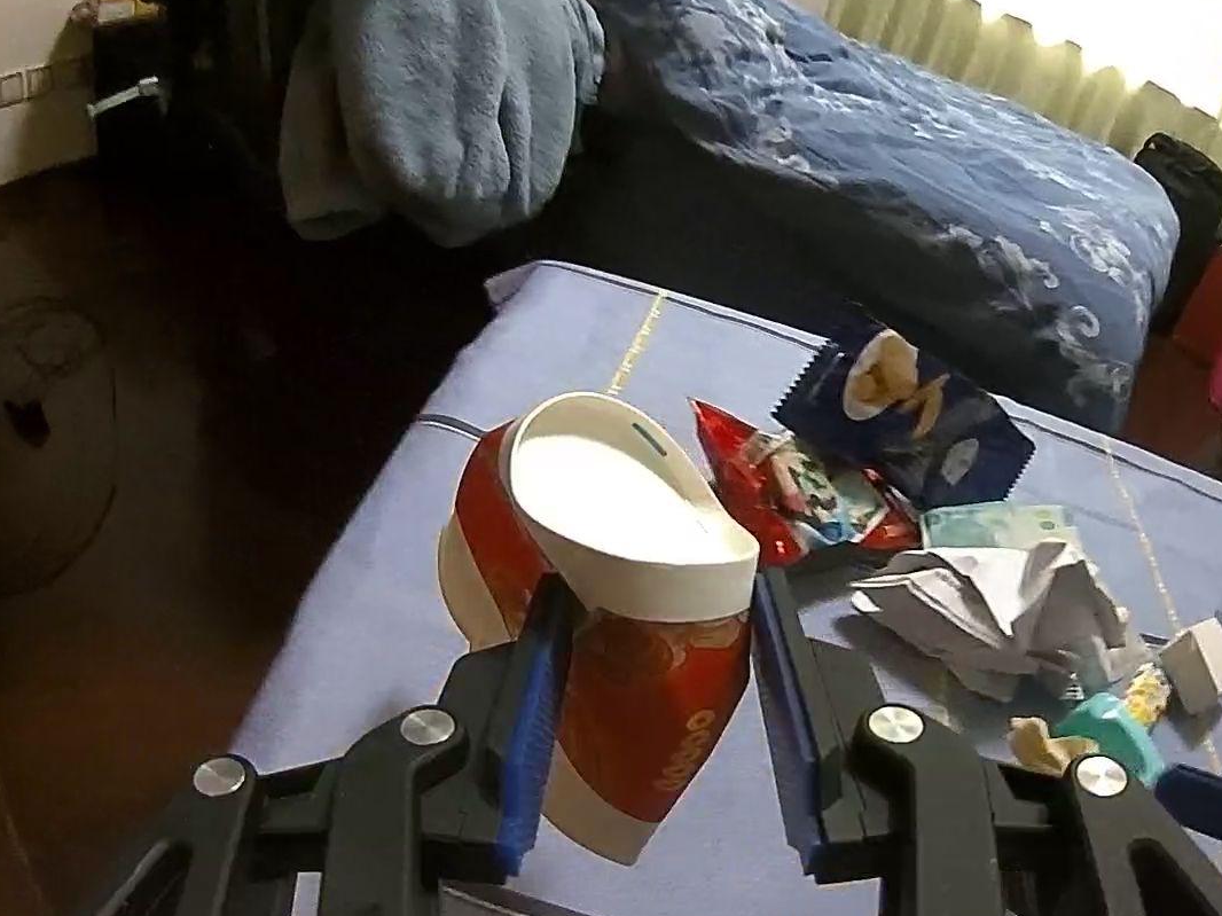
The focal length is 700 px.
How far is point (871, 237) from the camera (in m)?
0.61
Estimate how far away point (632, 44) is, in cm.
69.6
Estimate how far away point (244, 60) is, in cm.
55.0
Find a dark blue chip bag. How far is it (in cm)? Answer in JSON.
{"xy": [874, 398], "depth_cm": 26.1}
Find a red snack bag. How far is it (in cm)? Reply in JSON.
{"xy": [791, 496], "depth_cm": 24.6}
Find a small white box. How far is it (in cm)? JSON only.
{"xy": [1198, 663], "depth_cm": 22.8}
